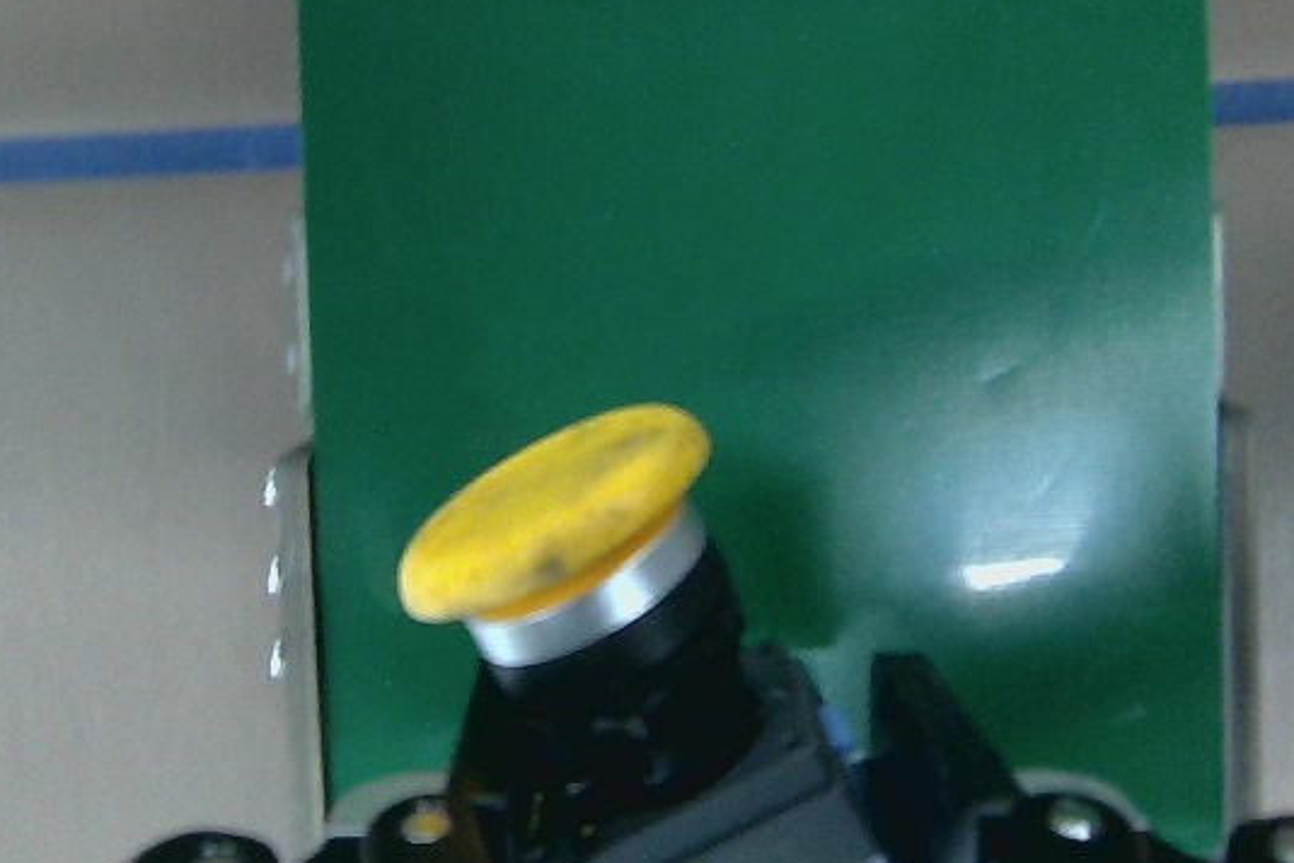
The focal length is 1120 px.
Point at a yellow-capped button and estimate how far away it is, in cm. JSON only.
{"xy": [552, 520], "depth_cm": 13.2}
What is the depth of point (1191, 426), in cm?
18.4
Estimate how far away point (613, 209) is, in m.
0.18
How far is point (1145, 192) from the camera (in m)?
0.18
